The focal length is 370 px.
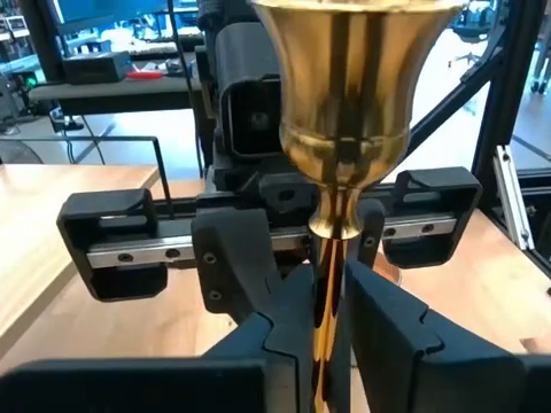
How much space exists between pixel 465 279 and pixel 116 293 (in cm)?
40.9

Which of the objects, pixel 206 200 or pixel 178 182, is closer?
pixel 206 200

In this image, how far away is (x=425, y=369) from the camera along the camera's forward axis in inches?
2.13

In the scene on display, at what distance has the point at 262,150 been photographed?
0.17m

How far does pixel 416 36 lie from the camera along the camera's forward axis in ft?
0.22

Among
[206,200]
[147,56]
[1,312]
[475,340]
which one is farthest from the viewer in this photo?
[147,56]

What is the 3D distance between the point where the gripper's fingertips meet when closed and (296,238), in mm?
61

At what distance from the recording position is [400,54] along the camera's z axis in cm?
6.8

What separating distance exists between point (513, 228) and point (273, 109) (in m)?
0.49

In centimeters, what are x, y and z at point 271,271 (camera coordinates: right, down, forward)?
(-0.1, 2.4, 14.0)

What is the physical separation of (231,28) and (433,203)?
5.14 inches

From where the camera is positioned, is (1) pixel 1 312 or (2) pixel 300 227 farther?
(1) pixel 1 312

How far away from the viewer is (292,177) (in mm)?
166

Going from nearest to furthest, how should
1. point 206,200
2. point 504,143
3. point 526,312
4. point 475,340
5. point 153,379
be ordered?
point 153,379, point 475,340, point 206,200, point 526,312, point 504,143

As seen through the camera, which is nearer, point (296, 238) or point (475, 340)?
point (475, 340)

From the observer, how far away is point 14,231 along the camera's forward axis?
318 millimetres

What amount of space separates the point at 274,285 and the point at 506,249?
47.0cm

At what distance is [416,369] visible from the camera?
0.06 metres

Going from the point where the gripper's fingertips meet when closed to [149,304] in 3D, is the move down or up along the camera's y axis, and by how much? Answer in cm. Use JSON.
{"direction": "down", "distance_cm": 9.5}

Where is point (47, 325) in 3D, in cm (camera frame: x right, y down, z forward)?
(-25.5, 13.3, 42.2)

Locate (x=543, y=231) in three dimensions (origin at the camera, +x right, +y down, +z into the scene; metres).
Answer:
(0.447, 0.041, 0.595)

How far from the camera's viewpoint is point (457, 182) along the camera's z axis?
158 millimetres

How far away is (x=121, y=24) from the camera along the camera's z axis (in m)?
1.03

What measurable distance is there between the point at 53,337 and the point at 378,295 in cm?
43.4

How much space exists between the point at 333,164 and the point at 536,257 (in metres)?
0.52

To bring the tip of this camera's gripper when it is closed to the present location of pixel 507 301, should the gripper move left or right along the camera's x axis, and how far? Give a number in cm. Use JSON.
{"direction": "right", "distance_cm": 25.0}

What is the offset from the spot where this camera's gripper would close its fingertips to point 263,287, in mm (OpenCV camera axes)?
(-19, 10, 29)
